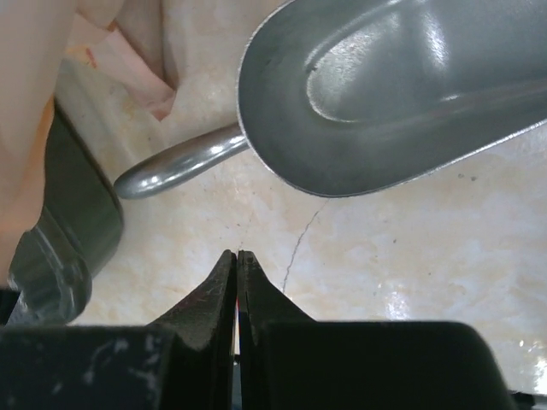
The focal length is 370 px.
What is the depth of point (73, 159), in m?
0.244
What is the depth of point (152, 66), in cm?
20.1
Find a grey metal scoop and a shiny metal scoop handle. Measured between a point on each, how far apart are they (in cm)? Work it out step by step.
Grey metal scoop: pixel (386, 85), depth ≈ 16.7 cm
Shiny metal scoop handle: pixel (185, 160), depth ≈ 18.2 cm
Difference in the image plane ≈ 9.9 cm
Depth difference = 18.2 - 16.7 = 1.5 cm
Straight-line distance = √(difference in the image plane² + depth difference²) = √(9.9² + 1.5²) = 10.0 cm
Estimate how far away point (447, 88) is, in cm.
15.8
